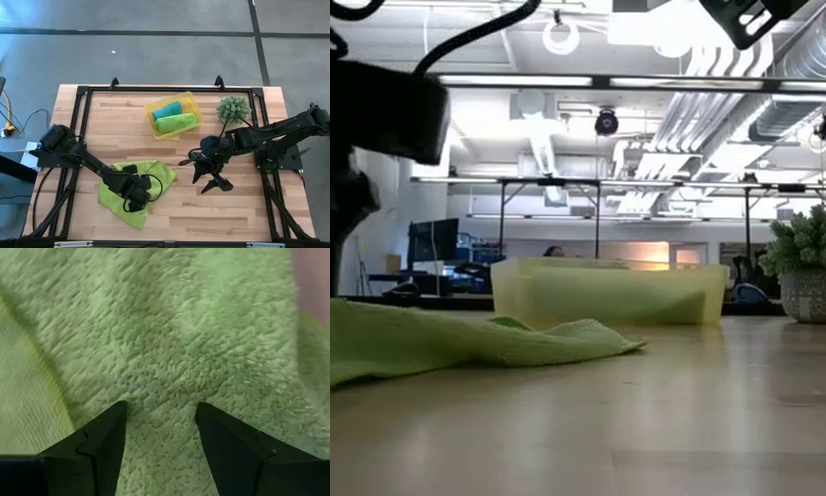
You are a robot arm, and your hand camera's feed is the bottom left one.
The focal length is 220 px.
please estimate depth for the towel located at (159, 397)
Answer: ~11.3 cm
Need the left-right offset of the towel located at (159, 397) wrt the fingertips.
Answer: 0.4 cm left
